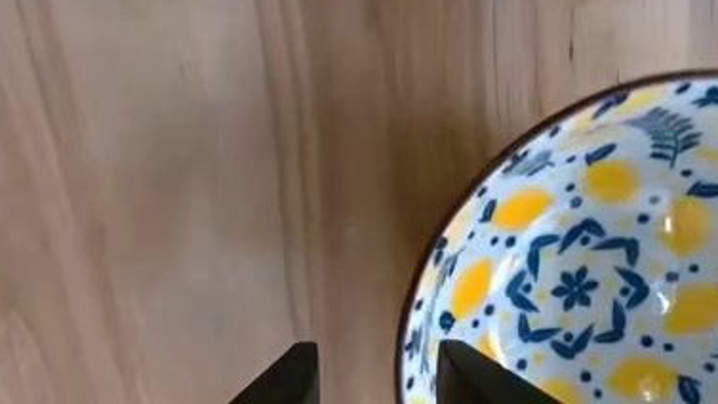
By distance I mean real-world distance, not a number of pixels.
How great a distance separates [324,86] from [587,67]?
73 millimetres

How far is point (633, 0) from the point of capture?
0.579 ft

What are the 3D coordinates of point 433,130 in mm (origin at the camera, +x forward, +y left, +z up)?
(177, -20, 20)

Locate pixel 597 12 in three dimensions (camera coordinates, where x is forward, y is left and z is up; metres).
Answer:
(0.176, -0.064, 0.051)

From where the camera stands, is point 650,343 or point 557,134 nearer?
point 557,134

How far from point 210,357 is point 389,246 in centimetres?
6.4

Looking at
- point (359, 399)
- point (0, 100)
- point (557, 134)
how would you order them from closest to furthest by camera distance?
point (557, 134) < point (0, 100) < point (359, 399)

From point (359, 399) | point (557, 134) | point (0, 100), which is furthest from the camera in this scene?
point (359, 399)

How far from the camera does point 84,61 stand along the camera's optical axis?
0.165 meters

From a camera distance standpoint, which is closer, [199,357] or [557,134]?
[557,134]

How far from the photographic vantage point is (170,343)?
0.181 m

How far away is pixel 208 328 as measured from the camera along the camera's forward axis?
0.596ft

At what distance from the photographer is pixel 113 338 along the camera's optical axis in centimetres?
18.0

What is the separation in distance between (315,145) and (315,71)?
0.065ft

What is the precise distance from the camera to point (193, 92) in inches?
6.65

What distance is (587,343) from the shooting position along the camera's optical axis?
7.22 inches

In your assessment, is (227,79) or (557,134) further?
(227,79)

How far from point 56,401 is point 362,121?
0.128 metres

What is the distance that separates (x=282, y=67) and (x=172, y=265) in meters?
0.064

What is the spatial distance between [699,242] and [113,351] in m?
0.172

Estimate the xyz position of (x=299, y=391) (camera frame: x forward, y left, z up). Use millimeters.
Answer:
(81, 8, -26)

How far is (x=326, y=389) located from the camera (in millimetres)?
189

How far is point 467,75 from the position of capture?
176 mm
